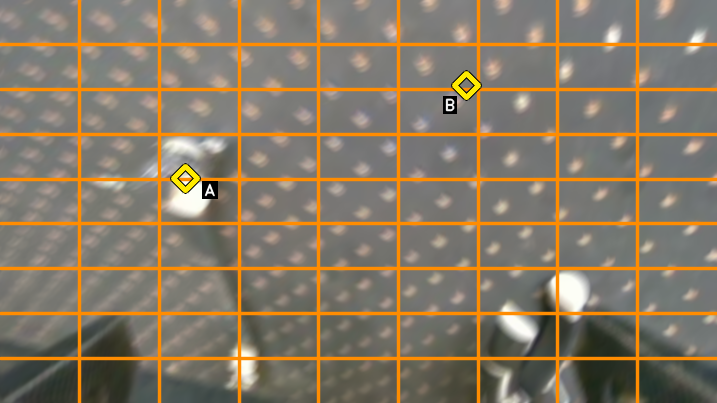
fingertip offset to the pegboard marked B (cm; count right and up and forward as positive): [4.1, 2.5, 10.8]
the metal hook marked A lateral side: left
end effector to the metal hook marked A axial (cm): 11.1
